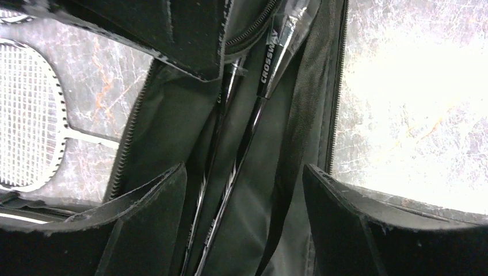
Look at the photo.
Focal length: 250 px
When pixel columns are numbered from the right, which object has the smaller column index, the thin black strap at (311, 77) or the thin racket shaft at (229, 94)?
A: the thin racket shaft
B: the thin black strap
B
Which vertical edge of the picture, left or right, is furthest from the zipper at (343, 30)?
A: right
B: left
B
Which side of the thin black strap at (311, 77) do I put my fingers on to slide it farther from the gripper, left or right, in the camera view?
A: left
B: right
A
